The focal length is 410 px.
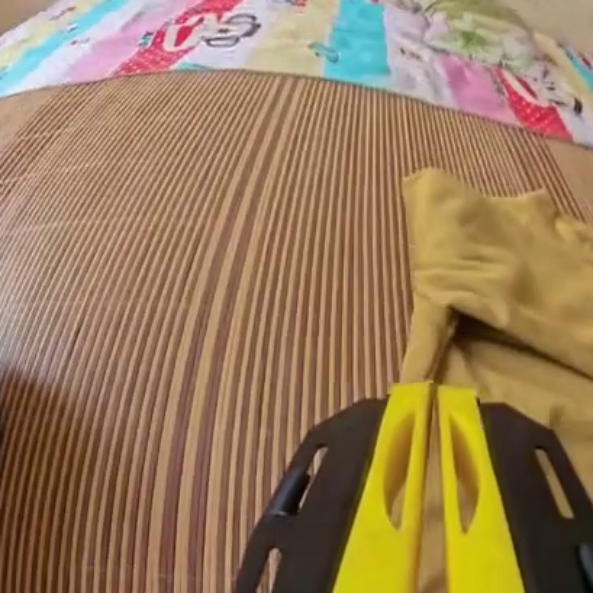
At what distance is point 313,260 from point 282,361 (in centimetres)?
13.9

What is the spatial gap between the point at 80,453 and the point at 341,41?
1.073 m

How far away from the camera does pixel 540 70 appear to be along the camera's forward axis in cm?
110.3

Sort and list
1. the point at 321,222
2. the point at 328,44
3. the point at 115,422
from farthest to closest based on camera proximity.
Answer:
1. the point at 328,44
2. the point at 321,222
3. the point at 115,422

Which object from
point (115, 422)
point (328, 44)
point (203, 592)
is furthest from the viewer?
point (328, 44)

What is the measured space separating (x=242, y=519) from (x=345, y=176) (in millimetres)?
469

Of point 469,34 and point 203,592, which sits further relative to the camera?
point 469,34

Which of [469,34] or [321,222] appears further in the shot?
[469,34]

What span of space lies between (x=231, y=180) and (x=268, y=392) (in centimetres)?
33.0

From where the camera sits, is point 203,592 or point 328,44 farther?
point 328,44

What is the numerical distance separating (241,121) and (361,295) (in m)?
0.423

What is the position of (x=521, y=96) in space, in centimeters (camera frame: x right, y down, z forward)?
(52.5, -55.6, 91.1)

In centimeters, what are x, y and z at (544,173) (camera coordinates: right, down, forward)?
(43.5, -25.5, 65.9)

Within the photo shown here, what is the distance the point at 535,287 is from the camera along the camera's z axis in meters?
0.435

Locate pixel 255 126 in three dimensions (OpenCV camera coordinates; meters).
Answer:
(-0.080, -0.280, 0.682)

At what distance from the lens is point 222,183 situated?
22.66 inches

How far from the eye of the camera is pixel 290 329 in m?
0.417

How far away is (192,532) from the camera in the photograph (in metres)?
0.292

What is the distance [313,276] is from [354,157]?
26.0cm

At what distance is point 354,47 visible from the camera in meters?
0.984

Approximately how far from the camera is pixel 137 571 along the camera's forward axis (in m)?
0.273

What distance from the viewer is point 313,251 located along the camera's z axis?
19.35 inches

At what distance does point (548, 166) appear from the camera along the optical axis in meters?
0.679
